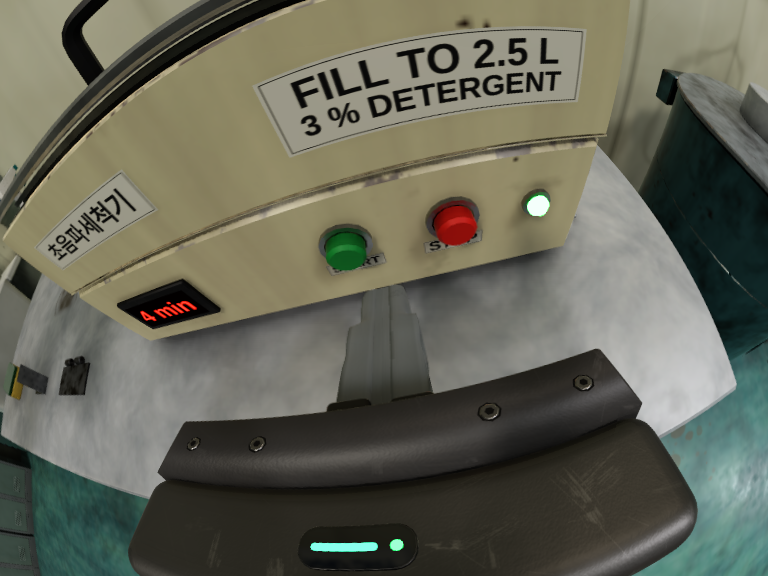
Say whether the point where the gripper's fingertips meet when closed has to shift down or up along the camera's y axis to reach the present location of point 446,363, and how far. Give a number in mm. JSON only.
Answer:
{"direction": "down", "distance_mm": 40}

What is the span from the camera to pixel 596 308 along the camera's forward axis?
187 mm

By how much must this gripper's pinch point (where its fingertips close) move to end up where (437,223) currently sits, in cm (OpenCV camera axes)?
(2.6, -4.1, 0.4)

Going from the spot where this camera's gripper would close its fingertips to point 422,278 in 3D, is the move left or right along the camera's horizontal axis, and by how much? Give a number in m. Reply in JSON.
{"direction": "right", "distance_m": 0.027}

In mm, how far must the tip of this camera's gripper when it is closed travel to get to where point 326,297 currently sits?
77

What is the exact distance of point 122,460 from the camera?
199 mm

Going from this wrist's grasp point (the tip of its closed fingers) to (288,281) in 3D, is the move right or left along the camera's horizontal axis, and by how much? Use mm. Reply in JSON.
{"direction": "left", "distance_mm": 63}

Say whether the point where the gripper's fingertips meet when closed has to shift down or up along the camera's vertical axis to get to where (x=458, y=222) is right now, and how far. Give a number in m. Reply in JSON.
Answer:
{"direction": "up", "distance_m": 0.041}

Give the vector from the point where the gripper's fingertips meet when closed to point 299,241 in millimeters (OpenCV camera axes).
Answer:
(-48, -33, 12)

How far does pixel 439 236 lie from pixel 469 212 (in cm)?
2.0

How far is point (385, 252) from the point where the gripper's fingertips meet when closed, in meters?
0.04

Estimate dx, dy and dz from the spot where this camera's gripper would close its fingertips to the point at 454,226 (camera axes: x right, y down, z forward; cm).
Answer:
(3.3, -3.9, -0.1)

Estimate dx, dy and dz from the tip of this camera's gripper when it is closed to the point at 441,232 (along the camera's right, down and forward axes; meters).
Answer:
(0.027, -0.036, 0.003)

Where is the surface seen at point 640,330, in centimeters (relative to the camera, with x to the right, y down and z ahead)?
(18.3, 3.0, 17.0)

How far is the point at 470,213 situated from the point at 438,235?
20 millimetres

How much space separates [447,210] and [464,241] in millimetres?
20

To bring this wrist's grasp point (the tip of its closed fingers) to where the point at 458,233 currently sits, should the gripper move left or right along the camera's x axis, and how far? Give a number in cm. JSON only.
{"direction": "right", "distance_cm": 3.6}

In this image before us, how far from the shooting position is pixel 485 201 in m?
0.16

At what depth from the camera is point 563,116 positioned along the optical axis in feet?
0.37

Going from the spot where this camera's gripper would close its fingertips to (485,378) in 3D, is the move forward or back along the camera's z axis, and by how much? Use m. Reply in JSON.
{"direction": "forward", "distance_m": 0.032}
